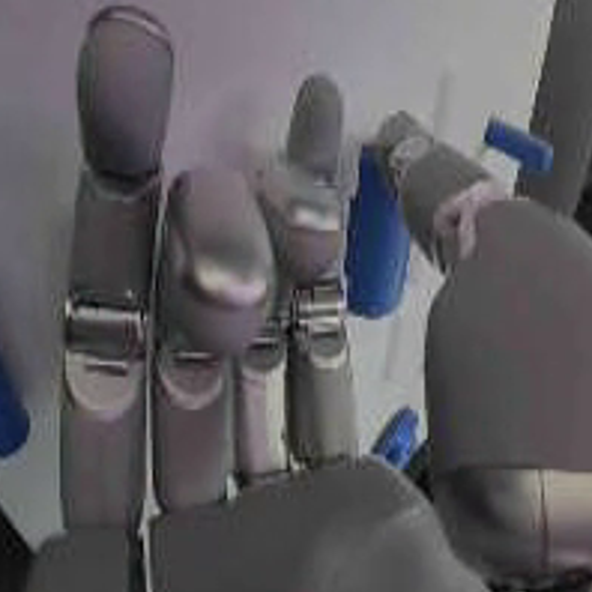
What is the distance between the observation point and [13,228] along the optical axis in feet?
0.31

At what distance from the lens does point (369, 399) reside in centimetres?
27.2

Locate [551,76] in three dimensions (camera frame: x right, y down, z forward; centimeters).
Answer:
(22.6, -15.3, 28.5)

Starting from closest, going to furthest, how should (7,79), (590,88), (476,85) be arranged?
(7,79), (476,85), (590,88)

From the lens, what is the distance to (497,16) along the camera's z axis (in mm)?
188

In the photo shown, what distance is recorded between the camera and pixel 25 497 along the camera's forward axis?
12.7cm

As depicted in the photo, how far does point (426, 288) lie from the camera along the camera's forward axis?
25.9cm

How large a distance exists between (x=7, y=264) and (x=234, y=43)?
0.272ft

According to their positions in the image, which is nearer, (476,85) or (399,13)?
(399,13)

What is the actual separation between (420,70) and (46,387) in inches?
7.09

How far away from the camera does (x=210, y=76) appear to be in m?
0.11

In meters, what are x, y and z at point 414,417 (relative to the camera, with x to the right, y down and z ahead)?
(0.099, 0.085, 0.332)

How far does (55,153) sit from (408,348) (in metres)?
0.24

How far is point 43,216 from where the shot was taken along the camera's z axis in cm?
9.8

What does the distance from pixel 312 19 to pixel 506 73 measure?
16.7 centimetres

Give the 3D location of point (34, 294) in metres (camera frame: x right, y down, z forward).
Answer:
(-0.076, 0.002, 0.104)

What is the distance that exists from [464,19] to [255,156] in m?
0.13

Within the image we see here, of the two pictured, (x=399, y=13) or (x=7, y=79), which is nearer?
(x=7, y=79)

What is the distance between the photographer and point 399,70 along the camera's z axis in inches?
6.19

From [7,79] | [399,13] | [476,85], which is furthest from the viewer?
[476,85]

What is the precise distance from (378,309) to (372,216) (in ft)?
0.12

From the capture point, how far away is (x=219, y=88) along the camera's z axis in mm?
114
